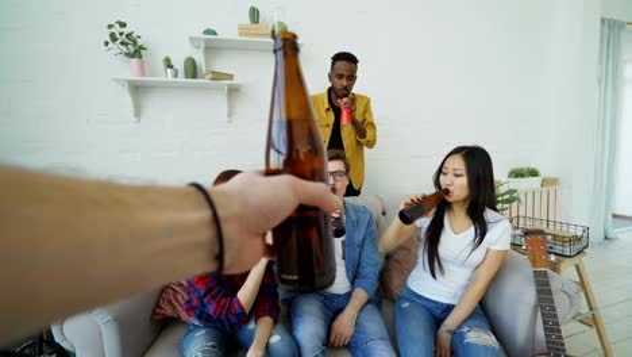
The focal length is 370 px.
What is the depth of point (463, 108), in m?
2.991
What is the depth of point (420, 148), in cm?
286.1
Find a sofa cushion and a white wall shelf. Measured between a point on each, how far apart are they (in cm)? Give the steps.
Sofa cushion: at (397, 269), depth ≈ 184.4 cm
White wall shelf: at (174, 84), depth ≈ 220.1 cm
Offset in the image plane ≈ 161.4 cm
Depth offset = 220.1 - 184.4 = 35.7 cm
Straight-line distance = √(offset in the image plane² + depth offset²) = √(161.4² + 35.7²) = 165.3 cm
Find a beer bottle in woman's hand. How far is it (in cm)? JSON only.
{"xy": [422, 207], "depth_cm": 140.1}
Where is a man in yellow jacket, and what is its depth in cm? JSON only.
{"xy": [357, 123], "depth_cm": 213.3}
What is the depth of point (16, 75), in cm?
198.5
